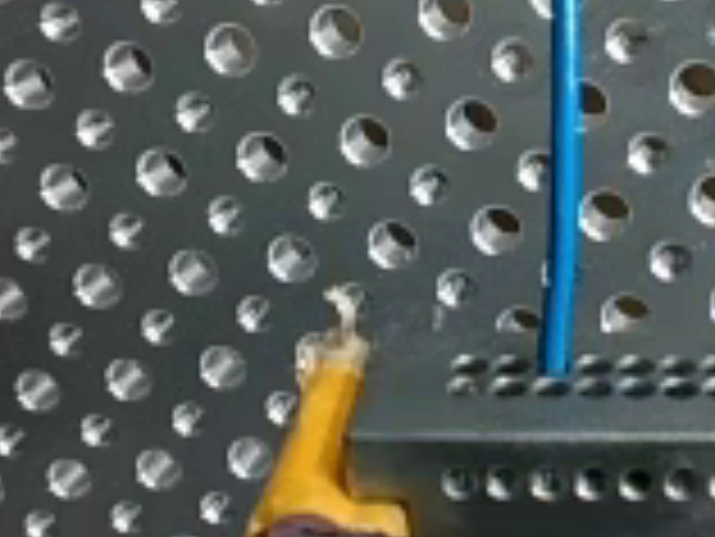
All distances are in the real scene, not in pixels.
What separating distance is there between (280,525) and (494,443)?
1.9 cm

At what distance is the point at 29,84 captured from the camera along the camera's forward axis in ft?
0.872

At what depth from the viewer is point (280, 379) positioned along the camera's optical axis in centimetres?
27.1

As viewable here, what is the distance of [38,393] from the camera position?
29.1cm

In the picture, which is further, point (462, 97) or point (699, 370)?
point (462, 97)

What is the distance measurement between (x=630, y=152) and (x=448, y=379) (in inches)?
4.88

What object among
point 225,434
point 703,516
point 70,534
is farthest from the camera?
point 70,534

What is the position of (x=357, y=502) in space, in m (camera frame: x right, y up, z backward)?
(0.000, -0.019, -0.114)

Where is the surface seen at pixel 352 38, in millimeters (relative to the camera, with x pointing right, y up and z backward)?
(-1, 41, -246)

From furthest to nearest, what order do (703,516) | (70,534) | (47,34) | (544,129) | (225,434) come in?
(70,534) → (225,434) → (47,34) → (544,129) → (703,516)

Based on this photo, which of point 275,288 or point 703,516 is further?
point 275,288

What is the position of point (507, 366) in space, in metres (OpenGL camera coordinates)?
(0.013, -0.009, -0.119)

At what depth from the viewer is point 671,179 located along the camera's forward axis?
9.09 inches

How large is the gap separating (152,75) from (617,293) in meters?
0.092

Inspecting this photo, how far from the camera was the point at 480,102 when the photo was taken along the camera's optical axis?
240 mm

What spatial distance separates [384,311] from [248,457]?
0.046 metres

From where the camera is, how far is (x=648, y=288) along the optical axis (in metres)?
0.240

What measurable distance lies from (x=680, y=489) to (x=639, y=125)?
0.425 feet

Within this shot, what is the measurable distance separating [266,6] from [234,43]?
1.3 cm

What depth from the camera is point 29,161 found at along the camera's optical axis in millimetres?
269

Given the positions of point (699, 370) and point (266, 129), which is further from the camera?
point (266, 129)

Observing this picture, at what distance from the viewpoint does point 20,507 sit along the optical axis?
30.1cm

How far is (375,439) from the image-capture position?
11.2cm
